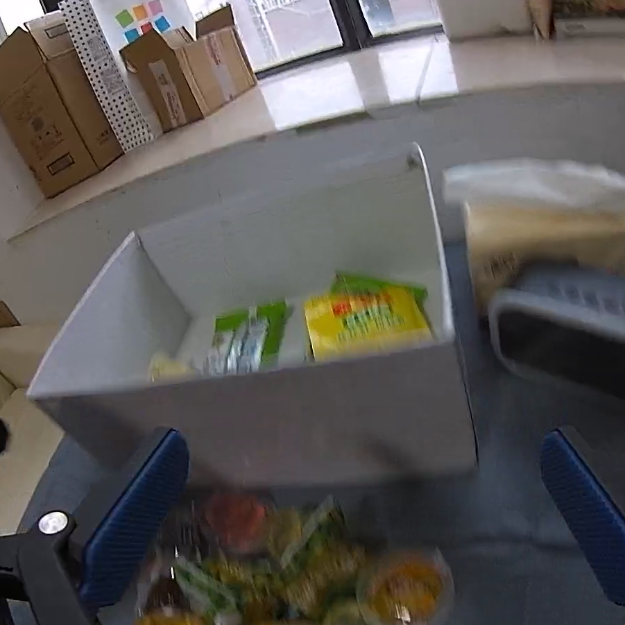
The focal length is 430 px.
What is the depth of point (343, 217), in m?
0.354
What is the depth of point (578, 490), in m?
0.081
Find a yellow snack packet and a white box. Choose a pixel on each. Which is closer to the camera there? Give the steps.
Yellow snack packet: pixel (342, 321), depth ≈ 30.7 cm
White box: pixel (388, 415), depth ≈ 19.9 cm
Depths: 19.9 < 30.7
Closer to the camera: white box
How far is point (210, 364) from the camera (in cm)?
35.0
